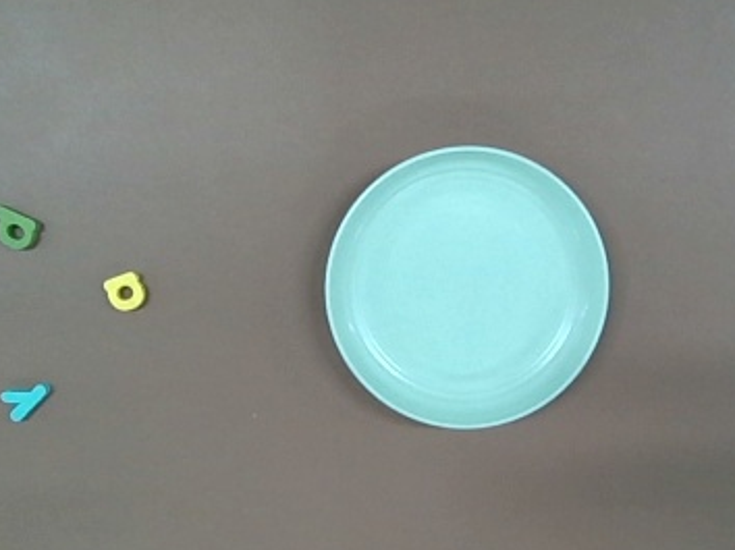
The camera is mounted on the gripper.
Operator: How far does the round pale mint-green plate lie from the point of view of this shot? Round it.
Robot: 58 cm.
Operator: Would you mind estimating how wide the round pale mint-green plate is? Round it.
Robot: 20 cm.
